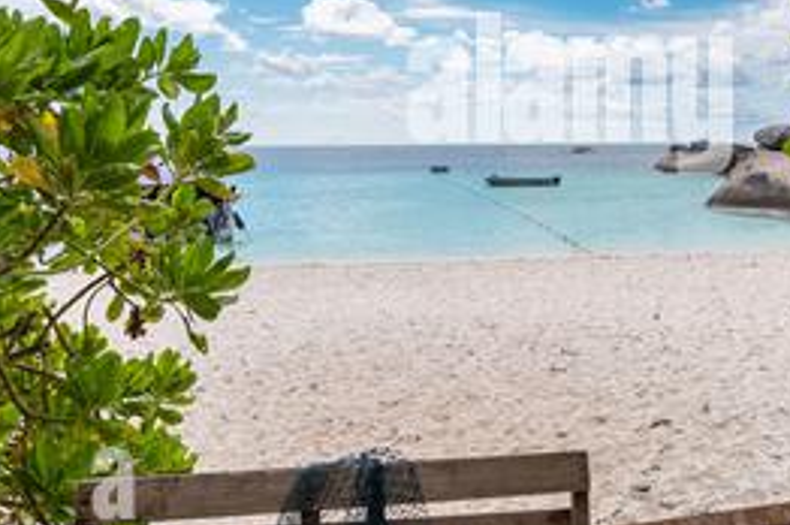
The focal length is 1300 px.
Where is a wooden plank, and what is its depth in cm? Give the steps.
Location: (281, 484)
Edge pixels: (76, 502), (583, 472)
Span in the image = √((583 − 76)² + (502 − 472)²) = 508 px
Real span ≈ 148.1 cm
Depth = focal length × real span ÷ span in the image = 1300 × 148.1 ÷ 508 = 379.0 cm
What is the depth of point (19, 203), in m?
3.458
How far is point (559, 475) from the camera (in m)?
3.781
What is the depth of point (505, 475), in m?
3.783
